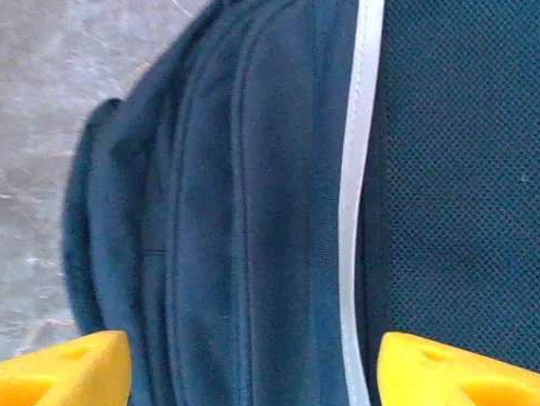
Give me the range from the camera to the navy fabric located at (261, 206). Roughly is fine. 172 millimeters.
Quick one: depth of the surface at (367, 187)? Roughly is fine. 169 millimeters.
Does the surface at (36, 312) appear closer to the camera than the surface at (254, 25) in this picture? No.
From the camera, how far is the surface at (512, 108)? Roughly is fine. 163 millimeters.
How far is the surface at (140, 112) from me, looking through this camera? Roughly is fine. 186 millimeters.
